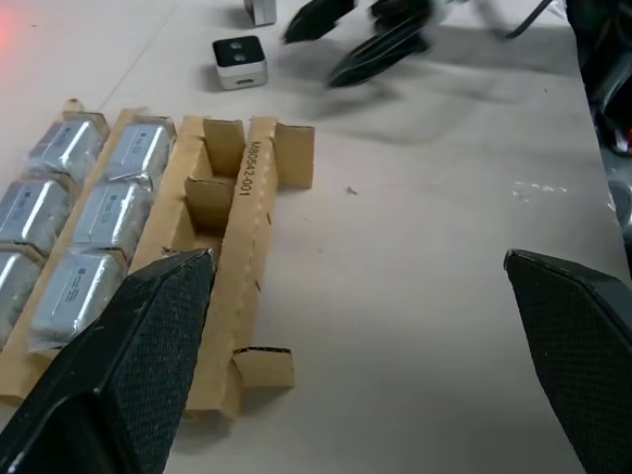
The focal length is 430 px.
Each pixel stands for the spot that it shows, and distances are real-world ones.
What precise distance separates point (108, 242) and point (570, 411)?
192 mm

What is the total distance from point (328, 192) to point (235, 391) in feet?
0.463

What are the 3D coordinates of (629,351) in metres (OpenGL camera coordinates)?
(0.045, -0.017, -0.061)

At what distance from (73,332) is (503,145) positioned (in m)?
0.290

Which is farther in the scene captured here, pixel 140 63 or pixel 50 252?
pixel 140 63

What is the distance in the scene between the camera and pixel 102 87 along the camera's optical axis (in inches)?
13.33

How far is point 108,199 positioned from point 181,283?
15.6cm

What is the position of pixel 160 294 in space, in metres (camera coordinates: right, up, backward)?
(-0.026, -0.010, -0.073)

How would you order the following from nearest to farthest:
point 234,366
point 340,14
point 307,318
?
point 234,366 → point 307,318 → point 340,14

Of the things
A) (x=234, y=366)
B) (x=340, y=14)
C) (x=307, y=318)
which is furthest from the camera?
(x=340, y=14)

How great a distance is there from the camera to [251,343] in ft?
0.725

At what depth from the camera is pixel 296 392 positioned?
0.677 feet

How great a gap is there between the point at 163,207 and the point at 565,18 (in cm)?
42.2

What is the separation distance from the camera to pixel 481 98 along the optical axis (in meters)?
0.337

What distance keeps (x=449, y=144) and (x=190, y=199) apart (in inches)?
7.30

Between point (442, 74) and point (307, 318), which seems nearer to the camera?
point (307, 318)

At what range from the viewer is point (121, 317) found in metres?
0.067

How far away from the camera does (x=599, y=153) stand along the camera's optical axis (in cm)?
30.6

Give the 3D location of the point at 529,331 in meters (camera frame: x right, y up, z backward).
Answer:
(0.046, -0.020, -0.091)

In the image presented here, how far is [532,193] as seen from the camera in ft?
0.924

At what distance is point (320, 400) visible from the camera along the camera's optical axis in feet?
0.669

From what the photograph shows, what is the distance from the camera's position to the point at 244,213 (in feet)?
0.731

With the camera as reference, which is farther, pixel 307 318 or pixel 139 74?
pixel 139 74
